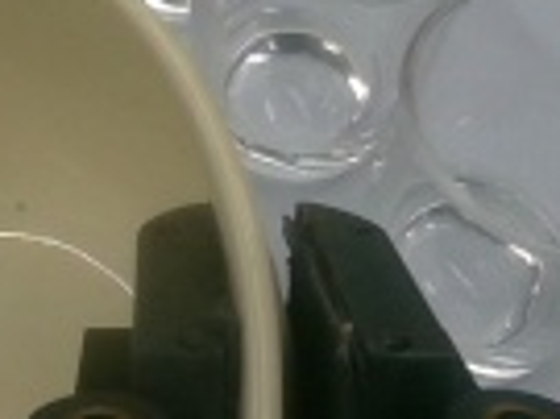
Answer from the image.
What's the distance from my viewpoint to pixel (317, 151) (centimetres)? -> 26.7 centimetres.
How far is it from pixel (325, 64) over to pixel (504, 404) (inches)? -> 6.2 inches.
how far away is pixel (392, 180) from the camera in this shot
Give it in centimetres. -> 20.4 centimetres.
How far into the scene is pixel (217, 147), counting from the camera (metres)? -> 0.089 metres.
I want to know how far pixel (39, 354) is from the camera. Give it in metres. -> 0.153 metres.
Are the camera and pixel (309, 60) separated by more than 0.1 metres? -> Yes.
